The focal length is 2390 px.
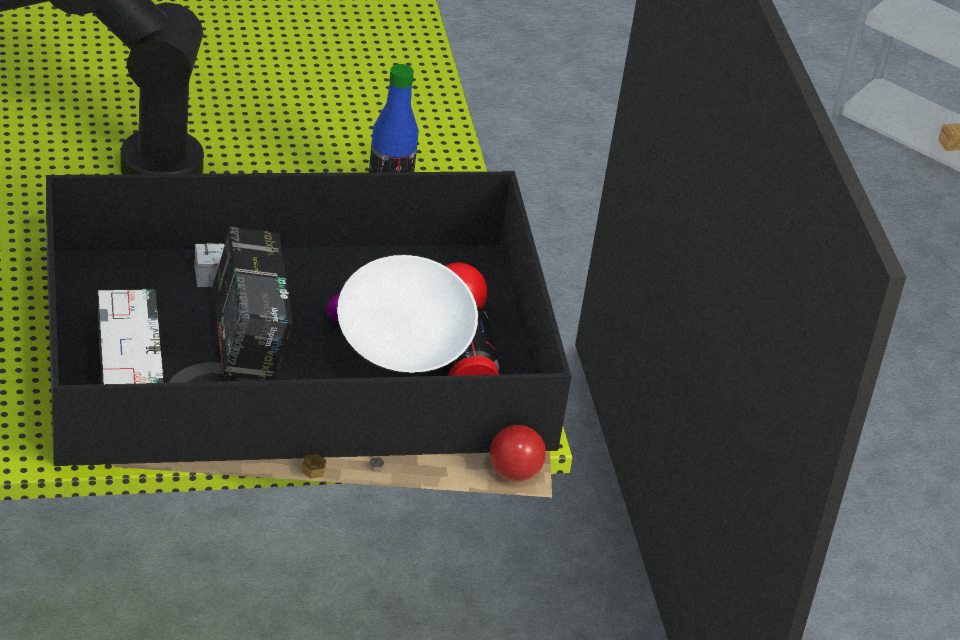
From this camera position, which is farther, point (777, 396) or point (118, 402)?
point (777, 396)

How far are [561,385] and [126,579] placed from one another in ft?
3.74

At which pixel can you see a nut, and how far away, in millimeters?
[314, 462], 2810 millimeters

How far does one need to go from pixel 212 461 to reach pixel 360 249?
17.58 inches

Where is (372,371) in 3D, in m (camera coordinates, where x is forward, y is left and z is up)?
(2.948, 0.133, -0.064)

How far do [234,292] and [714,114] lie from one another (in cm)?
86.4

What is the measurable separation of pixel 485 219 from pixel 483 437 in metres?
0.40

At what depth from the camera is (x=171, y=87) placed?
3073 mm

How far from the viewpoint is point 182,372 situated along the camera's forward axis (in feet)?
9.43

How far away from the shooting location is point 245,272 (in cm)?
287.3

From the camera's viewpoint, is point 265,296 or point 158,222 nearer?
point 265,296

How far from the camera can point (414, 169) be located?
10.323ft

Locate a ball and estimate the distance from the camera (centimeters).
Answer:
(517, 453), 278.6 centimeters

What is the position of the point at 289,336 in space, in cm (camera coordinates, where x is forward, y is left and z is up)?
(298.1, 23.8, -2.1)

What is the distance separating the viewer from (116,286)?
3018 millimetres

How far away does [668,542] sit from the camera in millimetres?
3697

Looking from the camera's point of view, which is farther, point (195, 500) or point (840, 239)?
point (195, 500)

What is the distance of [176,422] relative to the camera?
9.028 ft

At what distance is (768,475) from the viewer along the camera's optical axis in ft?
10.54
